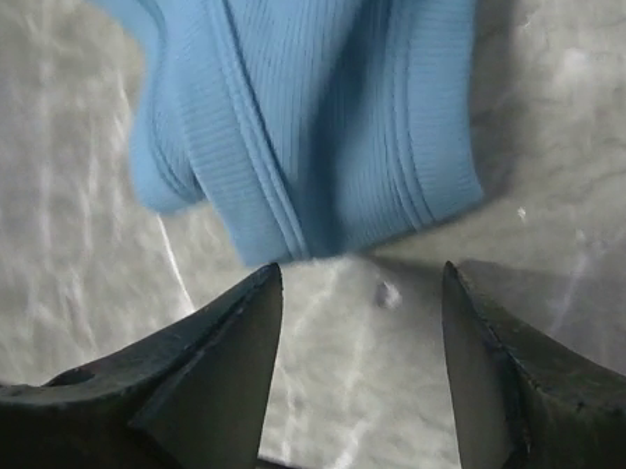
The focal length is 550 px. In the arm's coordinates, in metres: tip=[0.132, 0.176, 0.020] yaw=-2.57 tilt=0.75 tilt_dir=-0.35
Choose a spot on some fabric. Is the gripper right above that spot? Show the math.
Fabric: at (299, 14)
Spot straight below the gripper: (383, 267)
Offset right in the picture ≈ 0.000 m
Offset up in the picture ≈ 0.068 m
Picture right, in the arm's axes = (cos(yaw), sin(yaw)) = (cos(-2.57), sin(-2.57)) = (-0.841, -0.541)
Picture up, in the arm's axes = (-sin(yaw), cos(yaw)) = (0.541, -0.841)
Move = offset right × picture right + offset up × picture up = 0.000 × (-0.841, -0.541) + 0.068 × (0.541, -0.841) = (0.037, -0.057) m
Goal = tip + move = (0.132, 0.176) + (0.037, -0.057) = (0.169, 0.119) m
Length of the move = √(0.037² + (-0.057)²) = 0.068 m
Lined up (within 0.02 m)? 0.068 ≥ 0.02, so no
